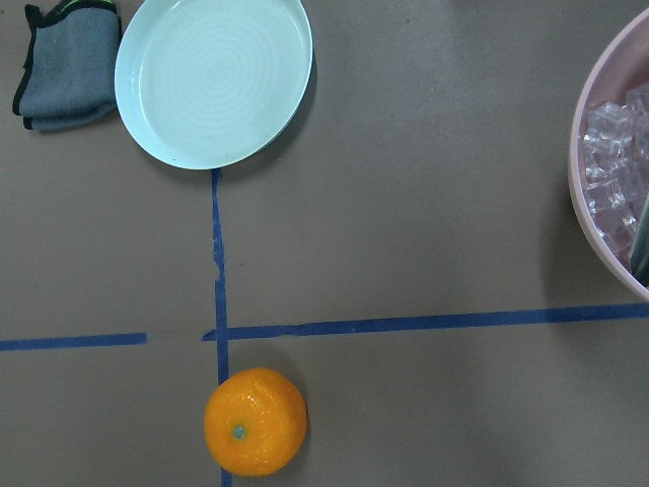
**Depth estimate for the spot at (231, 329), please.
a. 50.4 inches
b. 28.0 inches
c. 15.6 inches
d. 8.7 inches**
c

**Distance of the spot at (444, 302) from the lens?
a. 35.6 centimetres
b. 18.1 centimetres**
a

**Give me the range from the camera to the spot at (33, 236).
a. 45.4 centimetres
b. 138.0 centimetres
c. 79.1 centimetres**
a

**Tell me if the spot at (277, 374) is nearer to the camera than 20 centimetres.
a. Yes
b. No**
b

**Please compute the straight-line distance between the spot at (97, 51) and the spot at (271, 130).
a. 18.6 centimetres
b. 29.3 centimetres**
a

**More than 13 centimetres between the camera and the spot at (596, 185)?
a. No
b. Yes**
b

